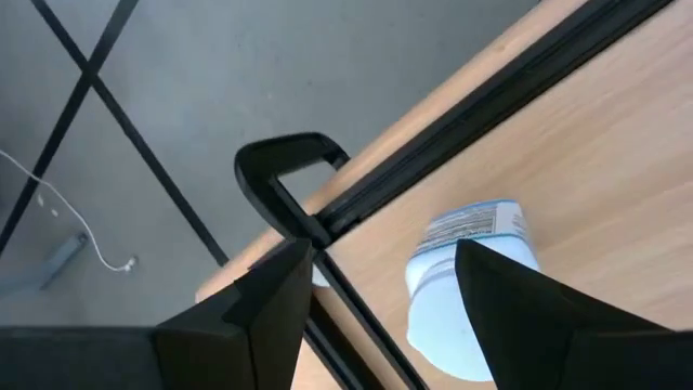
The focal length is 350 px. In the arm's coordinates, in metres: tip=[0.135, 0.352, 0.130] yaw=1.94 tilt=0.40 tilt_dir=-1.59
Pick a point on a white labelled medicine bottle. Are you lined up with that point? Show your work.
White labelled medicine bottle: at (442, 314)
Spot straight below the gripper: (427, 204)
Error right in the image ≈ 0.019 m
Error up in the image ≈ -0.017 m
Image right, in the arm's axes = (cos(yaw), sin(yaw)) = (cos(1.94), sin(1.94)) = (-0.361, 0.933)
Image up, in the arm's axes = (-sin(yaw), cos(yaw)) = (-0.933, -0.361)
Move = error right × image right + error up × image up = 0.019 × (-0.361, 0.933) + (-0.017) × (-0.933, -0.361) = (0.009, 0.024) m
Target = tip + move = (0.135, 0.352) + (0.009, 0.024) = (0.144, 0.376) m
Length of the move = √(0.009² + 0.024²) = 0.026 m
Lined up (within 0.02 m)? 0.026 ≥ 0.02, so no
